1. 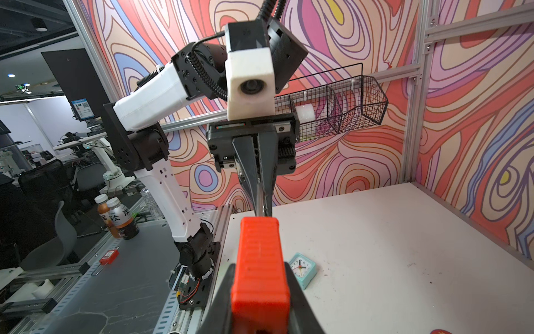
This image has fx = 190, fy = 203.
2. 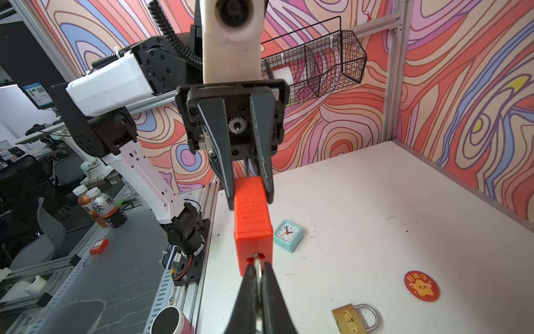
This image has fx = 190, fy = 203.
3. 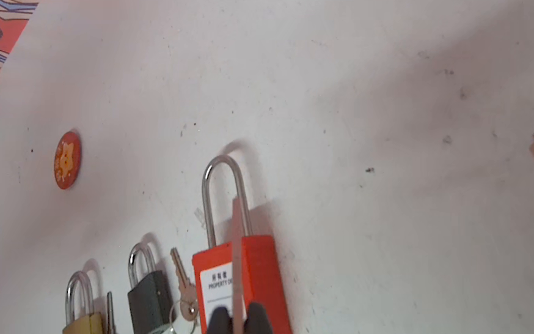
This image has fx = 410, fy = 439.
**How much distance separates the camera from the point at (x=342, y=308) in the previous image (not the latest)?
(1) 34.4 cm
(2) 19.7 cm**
(1) 34.4 cm

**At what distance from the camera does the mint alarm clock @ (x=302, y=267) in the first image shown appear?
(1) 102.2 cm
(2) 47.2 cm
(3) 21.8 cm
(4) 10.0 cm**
(2) 47.2 cm

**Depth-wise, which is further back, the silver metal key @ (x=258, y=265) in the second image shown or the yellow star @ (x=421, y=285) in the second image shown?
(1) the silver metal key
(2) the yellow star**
(2) the yellow star

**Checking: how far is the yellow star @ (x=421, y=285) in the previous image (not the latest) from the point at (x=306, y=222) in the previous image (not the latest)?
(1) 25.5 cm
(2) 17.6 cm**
(1) 25.5 cm

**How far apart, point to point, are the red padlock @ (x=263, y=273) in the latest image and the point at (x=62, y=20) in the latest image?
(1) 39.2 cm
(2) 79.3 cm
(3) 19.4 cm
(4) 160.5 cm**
(1) 39.2 cm

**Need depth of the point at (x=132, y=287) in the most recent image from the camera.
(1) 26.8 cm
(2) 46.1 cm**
(1) 26.8 cm

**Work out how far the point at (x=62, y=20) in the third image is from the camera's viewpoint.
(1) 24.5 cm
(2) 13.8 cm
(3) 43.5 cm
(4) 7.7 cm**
(3) 43.5 cm

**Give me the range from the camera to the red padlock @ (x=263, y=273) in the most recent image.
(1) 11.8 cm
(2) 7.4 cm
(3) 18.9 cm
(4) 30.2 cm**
(3) 18.9 cm

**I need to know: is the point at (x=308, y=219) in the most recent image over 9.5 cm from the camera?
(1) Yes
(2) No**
(1) Yes

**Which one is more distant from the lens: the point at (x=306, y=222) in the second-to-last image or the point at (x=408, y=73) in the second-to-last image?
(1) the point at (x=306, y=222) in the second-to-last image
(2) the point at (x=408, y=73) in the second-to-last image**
(2) the point at (x=408, y=73) in the second-to-last image

